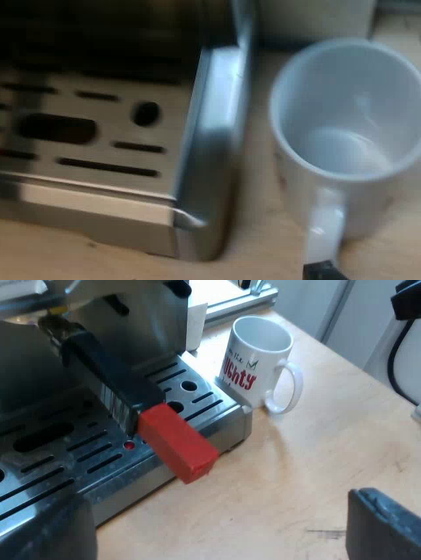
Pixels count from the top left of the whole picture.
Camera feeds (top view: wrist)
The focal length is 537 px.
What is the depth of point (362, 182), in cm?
26.5
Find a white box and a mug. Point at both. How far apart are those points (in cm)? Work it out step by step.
White box: at (314, 2), depth ≈ 36.1 cm
Mug: at (350, 121), depth ≈ 35.4 cm
Difference across the image ≈ 8.3 cm
Depth difference = 36.1 - 35.4 = 0.7 cm
Total distance = √(difference across the image² + depth difference²) = √(8.3² + 0.7²) = 8.3 cm
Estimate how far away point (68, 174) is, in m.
0.33
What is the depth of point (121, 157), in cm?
32.6
